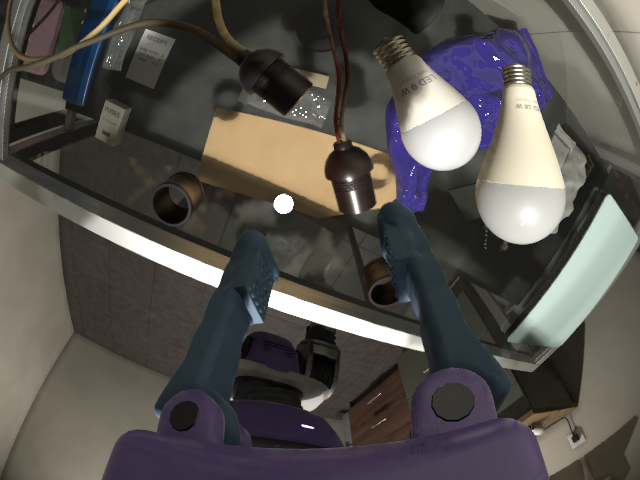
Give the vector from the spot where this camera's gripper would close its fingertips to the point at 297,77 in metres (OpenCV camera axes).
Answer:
(-0.017, -0.107, 0.025)

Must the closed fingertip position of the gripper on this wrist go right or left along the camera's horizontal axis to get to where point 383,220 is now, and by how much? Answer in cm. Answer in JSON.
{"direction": "right", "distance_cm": 2.5}

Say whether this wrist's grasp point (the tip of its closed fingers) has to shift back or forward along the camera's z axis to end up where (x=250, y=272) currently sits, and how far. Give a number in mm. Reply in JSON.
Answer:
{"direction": "back", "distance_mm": 24}

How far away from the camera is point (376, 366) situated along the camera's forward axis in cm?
182.9

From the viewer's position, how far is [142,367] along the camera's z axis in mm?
1792

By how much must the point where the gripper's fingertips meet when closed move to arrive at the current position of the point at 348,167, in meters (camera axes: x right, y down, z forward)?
(0.017, -0.051, 0.051)

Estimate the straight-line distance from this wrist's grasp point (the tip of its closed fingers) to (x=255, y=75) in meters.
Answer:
0.114

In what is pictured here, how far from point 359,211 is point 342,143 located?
0.051 meters

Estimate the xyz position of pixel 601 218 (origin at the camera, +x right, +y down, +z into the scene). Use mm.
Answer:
(375, -29, 242)

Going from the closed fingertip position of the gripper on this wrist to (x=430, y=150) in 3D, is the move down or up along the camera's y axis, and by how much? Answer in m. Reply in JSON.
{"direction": "up", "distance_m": 0.060}

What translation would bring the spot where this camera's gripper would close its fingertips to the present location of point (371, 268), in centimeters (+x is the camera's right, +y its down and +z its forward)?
(4.6, 2.5, 12.6)

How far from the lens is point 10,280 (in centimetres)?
79.1

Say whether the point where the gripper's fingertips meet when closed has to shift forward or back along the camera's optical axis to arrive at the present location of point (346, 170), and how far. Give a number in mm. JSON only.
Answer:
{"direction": "forward", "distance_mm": 52}

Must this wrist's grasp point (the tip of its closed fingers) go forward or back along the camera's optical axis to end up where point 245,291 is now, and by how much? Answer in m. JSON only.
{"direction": "back", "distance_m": 0.031}

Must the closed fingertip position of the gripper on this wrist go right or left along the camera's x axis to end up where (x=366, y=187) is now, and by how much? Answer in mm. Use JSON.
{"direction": "right", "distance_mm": 31}

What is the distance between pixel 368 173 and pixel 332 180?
2.7 centimetres

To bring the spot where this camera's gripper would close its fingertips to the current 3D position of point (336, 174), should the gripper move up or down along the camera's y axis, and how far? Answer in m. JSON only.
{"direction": "up", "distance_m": 0.047}

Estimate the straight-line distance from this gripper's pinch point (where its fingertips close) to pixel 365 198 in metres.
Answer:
0.080

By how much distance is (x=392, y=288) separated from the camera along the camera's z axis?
27.2cm

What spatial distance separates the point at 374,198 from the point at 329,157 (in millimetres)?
46
